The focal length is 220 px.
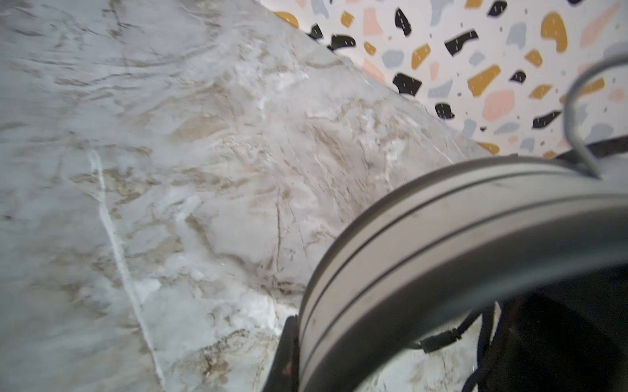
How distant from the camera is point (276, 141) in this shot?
28.3cm

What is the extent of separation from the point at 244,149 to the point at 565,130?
59.4 centimetres

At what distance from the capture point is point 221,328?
0.629ft

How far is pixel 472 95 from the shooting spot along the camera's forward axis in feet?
1.401

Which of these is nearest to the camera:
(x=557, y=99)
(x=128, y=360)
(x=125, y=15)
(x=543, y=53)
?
(x=128, y=360)

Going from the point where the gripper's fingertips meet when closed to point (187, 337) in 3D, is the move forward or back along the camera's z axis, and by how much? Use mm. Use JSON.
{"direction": "forward", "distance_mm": 87}

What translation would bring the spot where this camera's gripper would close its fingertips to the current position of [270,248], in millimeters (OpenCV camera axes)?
(-40, -9, 137)

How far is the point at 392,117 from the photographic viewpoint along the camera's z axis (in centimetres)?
38.9

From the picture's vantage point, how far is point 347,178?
0.990ft

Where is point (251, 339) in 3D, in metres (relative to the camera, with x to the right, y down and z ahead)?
(-0.052, 0.111, 0.196)

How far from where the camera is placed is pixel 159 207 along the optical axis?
0.687 feet

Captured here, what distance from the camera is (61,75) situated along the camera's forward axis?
22.3 cm

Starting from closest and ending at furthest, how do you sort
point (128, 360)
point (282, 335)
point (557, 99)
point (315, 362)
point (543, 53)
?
point (315, 362), point (282, 335), point (128, 360), point (543, 53), point (557, 99)

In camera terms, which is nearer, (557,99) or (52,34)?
(52,34)

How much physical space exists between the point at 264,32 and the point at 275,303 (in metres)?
0.377

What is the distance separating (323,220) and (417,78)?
0.356 metres

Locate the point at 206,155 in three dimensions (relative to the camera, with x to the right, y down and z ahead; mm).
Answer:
(-114, -53, 244)

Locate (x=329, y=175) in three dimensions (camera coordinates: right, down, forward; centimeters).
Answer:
(2.6, -3.8, 29.3)

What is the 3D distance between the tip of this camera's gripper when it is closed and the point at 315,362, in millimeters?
40

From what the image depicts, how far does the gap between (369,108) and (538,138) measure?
0.378 metres

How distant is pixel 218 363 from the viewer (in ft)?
0.598

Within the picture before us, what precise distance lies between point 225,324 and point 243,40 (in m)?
0.358

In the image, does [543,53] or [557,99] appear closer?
[543,53]

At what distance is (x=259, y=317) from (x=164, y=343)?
76 mm

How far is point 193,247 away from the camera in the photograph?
20.7 cm

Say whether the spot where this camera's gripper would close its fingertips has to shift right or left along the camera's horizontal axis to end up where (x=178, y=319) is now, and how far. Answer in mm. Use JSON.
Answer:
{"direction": "left", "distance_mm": 108}

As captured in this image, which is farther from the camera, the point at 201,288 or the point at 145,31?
the point at 145,31
